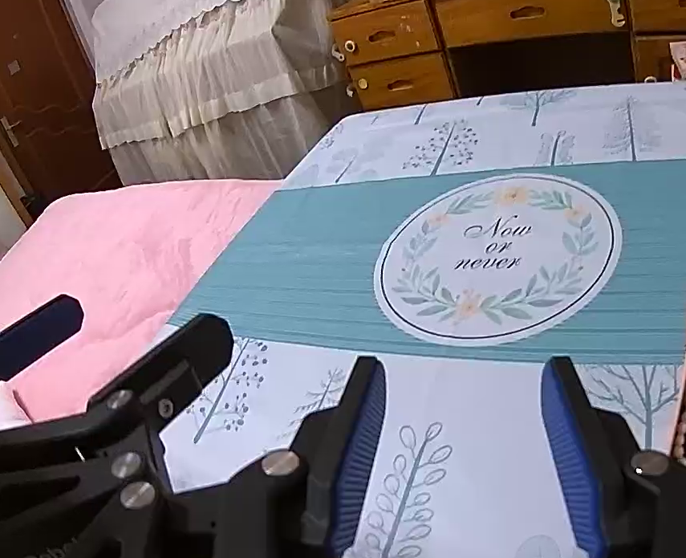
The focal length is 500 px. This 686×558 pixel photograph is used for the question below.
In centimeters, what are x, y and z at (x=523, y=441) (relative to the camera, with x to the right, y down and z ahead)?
(9.7, 9.4, 25.2)

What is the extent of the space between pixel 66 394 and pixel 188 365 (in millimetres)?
783

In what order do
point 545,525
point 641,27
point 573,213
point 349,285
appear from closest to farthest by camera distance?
point 545,525
point 573,213
point 349,285
point 641,27

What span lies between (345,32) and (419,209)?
3.497 ft

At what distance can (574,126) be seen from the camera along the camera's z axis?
1.523 feet

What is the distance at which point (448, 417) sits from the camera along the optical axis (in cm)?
28.7

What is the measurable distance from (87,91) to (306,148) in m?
2.453

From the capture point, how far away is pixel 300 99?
1461 mm

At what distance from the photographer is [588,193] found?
1.242 ft

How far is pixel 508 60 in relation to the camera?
112.8cm

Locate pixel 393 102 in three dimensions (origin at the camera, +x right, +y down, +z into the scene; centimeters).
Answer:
(13.8, -52.7, 140.2)

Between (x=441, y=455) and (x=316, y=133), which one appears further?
(x=316, y=133)

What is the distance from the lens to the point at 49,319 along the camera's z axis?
0.641 feet

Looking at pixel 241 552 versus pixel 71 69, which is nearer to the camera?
pixel 241 552

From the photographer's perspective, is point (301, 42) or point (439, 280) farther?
point (301, 42)

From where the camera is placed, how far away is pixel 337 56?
1373 millimetres

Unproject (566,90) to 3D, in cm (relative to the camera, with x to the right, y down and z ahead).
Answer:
(27.1, -23.6, 53.1)

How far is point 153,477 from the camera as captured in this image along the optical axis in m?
0.087

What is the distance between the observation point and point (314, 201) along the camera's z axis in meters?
0.567

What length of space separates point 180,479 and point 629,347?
1.085ft

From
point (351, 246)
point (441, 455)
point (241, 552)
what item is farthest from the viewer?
point (351, 246)

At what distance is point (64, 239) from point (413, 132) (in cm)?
126.2

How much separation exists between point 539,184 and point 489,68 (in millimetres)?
912
